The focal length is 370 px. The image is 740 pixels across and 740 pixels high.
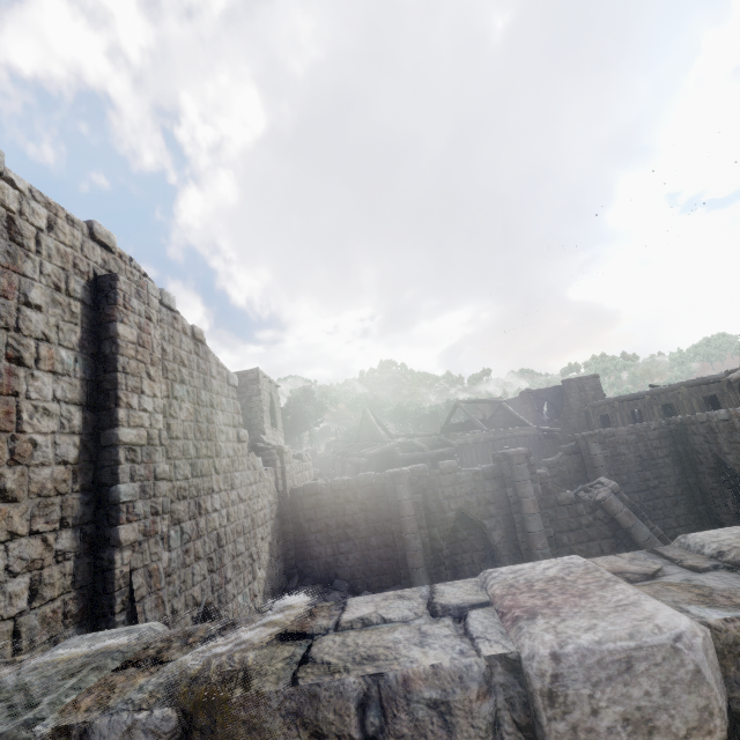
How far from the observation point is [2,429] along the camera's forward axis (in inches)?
196

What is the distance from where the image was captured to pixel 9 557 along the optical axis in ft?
15.8

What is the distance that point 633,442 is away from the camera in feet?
63.4

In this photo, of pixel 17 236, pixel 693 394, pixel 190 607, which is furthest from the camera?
pixel 693 394

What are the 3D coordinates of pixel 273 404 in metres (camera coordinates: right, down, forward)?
(-8.10, 2.86, 31.03)

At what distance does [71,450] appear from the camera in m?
5.94

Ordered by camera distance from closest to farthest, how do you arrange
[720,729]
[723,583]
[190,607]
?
[720,729] < [723,583] < [190,607]

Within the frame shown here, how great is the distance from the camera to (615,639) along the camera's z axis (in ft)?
3.88

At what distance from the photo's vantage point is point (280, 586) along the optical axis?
13500 millimetres

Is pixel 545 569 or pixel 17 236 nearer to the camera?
pixel 545 569

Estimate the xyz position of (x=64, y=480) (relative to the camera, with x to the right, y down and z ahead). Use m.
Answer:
(-4.73, 1.71, 5.73)

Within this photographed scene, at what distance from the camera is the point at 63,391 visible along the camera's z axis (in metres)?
5.99

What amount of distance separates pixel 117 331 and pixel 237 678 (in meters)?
7.24

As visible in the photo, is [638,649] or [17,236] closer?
[638,649]

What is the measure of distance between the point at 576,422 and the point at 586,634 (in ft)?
138

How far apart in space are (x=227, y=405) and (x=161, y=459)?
175 inches

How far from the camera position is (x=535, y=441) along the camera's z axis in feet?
104

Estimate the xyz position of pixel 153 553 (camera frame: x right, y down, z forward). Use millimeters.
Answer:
(-3985, 3369, 6801)

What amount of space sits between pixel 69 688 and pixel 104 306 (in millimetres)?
7143

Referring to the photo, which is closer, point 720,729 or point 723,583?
point 720,729

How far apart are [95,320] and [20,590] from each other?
14.4ft

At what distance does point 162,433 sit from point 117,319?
7.85 ft

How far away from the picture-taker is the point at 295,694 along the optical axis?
1.30 metres
